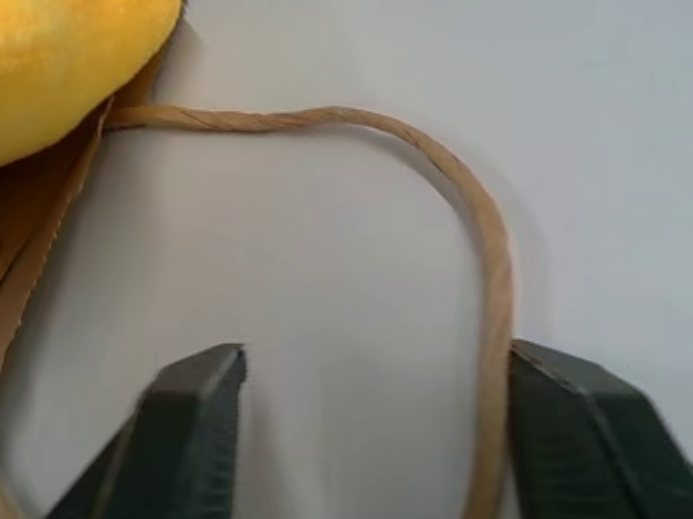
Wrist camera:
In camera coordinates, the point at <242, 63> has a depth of 150 millimeters.
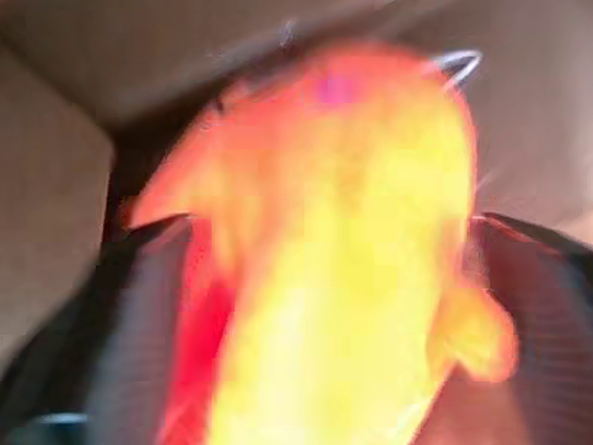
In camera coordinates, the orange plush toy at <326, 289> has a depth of 98 millimeters.
